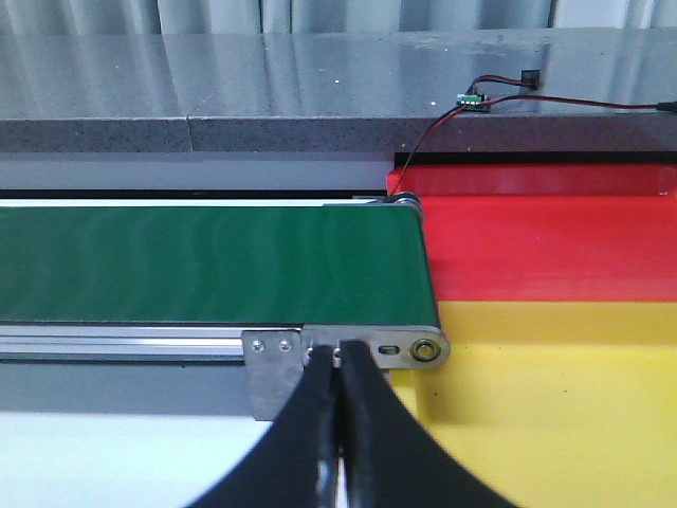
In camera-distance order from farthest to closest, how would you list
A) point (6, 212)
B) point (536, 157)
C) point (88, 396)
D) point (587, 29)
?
1. point (587, 29)
2. point (536, 157)
3. point (6, 212)
4. point (88, 396)

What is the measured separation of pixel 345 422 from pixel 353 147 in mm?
473

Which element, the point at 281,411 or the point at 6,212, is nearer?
the point at 281,411

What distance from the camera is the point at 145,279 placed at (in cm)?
33.7

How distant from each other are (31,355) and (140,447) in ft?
0.29

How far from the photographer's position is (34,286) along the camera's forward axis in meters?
0.34

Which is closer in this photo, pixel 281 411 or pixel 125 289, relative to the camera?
pixel 281 411

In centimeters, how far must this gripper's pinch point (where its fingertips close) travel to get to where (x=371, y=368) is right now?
2.0

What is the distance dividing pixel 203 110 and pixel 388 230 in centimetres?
29.6

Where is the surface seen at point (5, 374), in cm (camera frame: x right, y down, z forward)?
(-24.3, 9.4, 37.6)

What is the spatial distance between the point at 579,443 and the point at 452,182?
0.32 metres

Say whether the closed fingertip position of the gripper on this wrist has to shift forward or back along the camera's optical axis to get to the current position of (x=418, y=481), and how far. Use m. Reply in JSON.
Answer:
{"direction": "back", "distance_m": 0.052}

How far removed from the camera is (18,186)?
64.6 cm

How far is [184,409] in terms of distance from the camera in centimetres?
33.7

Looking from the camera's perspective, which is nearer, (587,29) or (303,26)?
(587,29)

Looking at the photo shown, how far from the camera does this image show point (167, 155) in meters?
0.60

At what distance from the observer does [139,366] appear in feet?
1.23

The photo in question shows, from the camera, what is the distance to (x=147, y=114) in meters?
0.56

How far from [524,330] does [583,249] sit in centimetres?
15.1

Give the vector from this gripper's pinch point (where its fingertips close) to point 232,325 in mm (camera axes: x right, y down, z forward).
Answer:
(-63, 15, 177)

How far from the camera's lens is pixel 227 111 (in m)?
0.56

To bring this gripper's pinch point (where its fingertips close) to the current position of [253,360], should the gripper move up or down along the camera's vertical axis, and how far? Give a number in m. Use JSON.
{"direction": "down", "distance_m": 0.036}

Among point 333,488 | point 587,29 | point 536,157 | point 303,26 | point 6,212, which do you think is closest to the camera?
point 333,488

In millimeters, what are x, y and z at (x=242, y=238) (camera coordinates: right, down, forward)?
(-73, -3, 377)

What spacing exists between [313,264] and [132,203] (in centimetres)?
35.3

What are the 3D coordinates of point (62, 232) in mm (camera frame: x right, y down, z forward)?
(-214, -8, 399)

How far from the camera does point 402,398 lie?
298mm
